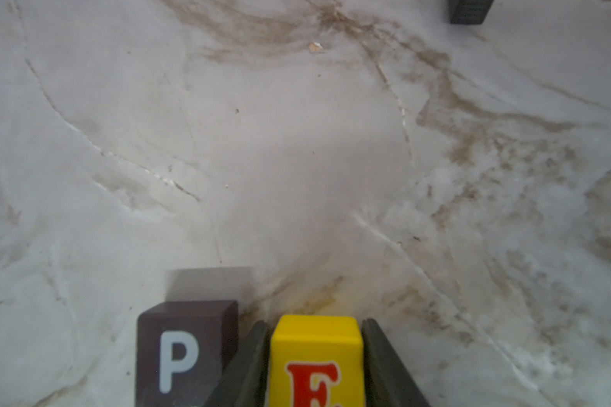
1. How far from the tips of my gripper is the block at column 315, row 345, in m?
0.015 m in a straight line.
